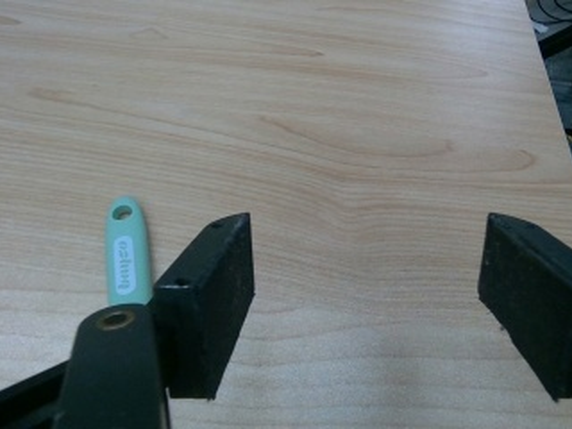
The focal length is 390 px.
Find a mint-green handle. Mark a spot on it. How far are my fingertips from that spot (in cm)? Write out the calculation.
Where the fingertips would meet: pixel (366, 236), depth ≈ 11.2 cm
Mint-green handle: pixel (126, 242), depth ≈ 14.8 cm
Ahead = object depth − fingertip depth = 14.8 − 11.2 = 3.6 cm
Right of the fingertips ≈ -8.9 cm
Down from the fingertips ≈ 0.4 cm
Total distance = √(ahead² + right² + down²) = √(3.6² + (-8.9)² + 0.4²) = 9.6 cm
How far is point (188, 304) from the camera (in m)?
0.066
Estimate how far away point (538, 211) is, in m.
0.178
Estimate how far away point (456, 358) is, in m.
0.141
